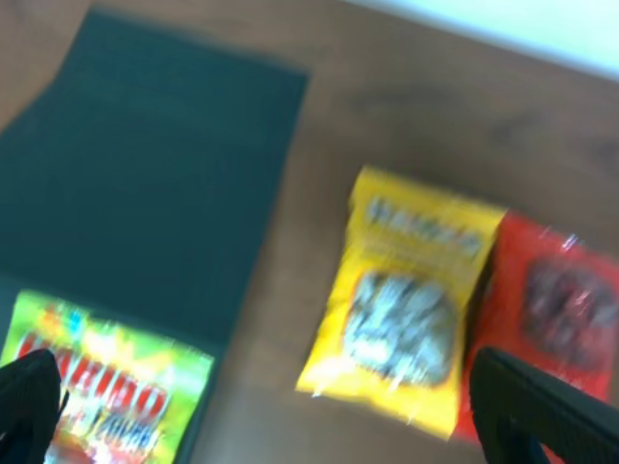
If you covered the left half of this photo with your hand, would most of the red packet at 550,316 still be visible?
yes

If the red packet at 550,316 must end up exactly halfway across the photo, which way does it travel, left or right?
left

